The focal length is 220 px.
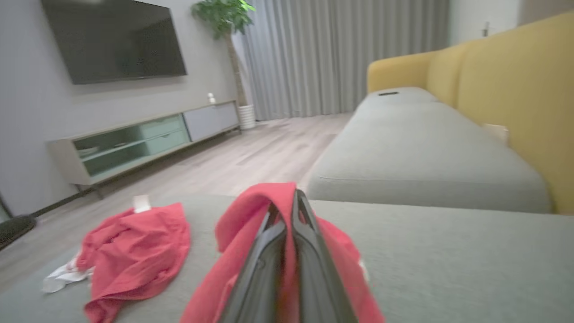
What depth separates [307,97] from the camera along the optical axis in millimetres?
3774

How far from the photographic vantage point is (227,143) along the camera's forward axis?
284.5 centimetres

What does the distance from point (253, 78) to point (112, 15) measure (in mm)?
2357

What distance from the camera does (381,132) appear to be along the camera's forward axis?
0.817 m

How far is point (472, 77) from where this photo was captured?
1014mm

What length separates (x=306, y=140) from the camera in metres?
2.401

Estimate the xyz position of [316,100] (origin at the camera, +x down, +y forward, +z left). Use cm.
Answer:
(-134.8, 374.1, -50.0)

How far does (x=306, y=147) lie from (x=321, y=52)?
2.159 metres

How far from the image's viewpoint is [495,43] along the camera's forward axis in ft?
2.736

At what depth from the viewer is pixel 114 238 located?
0.314m

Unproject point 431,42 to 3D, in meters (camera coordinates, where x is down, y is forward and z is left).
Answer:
(-1.824, 2.859, -1.914)

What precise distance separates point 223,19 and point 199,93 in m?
1.073

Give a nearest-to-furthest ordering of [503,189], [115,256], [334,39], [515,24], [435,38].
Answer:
[115,256] → [503,189] → [515,24] → [435,38] → [334,39]

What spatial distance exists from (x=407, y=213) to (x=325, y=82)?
3.635 m

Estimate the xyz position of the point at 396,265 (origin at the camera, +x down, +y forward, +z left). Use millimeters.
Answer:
(97, 248, -123)

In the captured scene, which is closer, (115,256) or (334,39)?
(115,256)

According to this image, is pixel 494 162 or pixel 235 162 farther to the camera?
pixel 235 162

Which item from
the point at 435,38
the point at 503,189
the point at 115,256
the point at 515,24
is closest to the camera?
the point at 115,256

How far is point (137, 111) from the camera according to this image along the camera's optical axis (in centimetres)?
222.9

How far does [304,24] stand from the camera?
3.336m

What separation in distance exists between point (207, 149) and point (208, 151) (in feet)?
0.525

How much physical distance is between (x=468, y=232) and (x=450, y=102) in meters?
1.421

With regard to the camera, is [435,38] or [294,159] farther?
[435,38]
